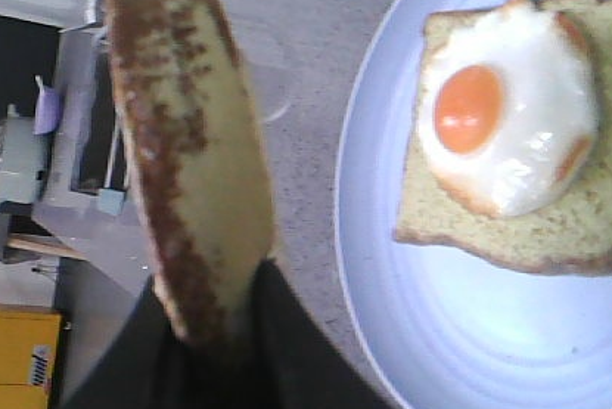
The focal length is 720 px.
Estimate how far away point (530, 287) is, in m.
0.300
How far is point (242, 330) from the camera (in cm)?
9.1
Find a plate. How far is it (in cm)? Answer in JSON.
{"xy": [510, 363], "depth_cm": 30.2}
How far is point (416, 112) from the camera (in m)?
0.344
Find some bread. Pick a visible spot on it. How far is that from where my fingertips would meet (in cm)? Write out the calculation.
Where the fingertips would meet: at (222, 325), depth ≈ 11.7 cm
Bread: at (202, 194), depth ≈ 8.9 cm
Ahead = object depth - fingertip depth = 8.9 - 11.7 = -2.8 cm
Right of the fingertips ≈ -0.3 cm
Down from the fingertips ≈ -2.4 cm
Distance = sqrt(ahead^2 + right^2 + down^2) = sqrt((-2.8)^2 + (-0.3)^2 + (-2.4)^2) = 3.7 cm
